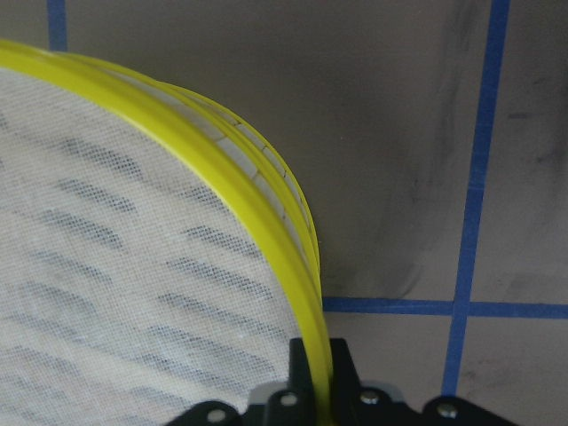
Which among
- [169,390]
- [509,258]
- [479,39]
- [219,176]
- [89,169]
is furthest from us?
[509,258]

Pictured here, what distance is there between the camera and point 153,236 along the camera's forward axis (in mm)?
147

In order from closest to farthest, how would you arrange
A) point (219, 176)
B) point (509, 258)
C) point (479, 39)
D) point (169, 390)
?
point (219, 176) < point (169, 390) < point (479, 39) < point (509, 258)

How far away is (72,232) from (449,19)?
212 millimetres

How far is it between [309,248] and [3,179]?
0.115 meters

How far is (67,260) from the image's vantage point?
0.151 meters

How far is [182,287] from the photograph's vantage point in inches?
5.96

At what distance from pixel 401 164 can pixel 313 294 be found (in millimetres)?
140

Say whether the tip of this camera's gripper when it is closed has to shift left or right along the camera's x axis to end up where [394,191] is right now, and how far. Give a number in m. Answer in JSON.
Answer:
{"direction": "right", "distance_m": 0.051}

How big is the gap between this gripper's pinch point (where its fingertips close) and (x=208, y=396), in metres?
0.045

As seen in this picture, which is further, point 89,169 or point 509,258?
point 509,258

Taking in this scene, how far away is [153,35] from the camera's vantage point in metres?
0.224

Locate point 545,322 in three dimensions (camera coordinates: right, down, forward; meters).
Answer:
(0.162, 0.071, 0.259)

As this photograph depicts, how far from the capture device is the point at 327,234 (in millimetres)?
247

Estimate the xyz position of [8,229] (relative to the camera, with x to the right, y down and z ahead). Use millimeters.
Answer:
(-102, 7, 148)

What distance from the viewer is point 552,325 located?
0.259 m

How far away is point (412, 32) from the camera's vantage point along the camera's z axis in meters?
0.223

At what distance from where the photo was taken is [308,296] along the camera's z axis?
0.119 metres

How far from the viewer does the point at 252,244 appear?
14.5 centimetres

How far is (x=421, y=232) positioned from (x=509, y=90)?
93 mm

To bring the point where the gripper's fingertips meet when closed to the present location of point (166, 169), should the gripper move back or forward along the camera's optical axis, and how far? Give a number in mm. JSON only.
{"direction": "back", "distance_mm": 22}

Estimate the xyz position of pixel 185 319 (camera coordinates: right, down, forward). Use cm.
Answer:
(-3.9, 4.1, 15.4)

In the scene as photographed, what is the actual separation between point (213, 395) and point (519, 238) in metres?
0.197

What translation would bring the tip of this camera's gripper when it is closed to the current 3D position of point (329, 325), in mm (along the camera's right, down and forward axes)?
(15, 13, 100)

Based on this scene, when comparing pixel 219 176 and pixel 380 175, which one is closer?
pixel 219 176

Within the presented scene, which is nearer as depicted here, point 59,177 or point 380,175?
point 59,177

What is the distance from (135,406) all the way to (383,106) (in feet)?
0.628
